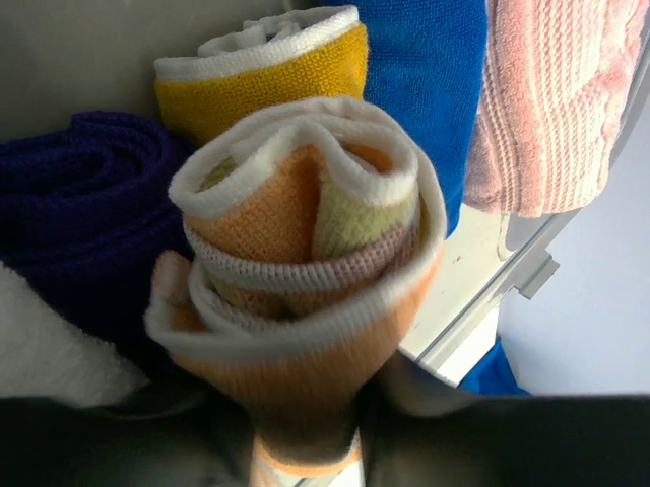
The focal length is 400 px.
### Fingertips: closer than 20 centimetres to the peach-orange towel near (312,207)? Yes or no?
yes

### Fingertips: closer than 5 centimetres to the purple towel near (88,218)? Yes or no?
no

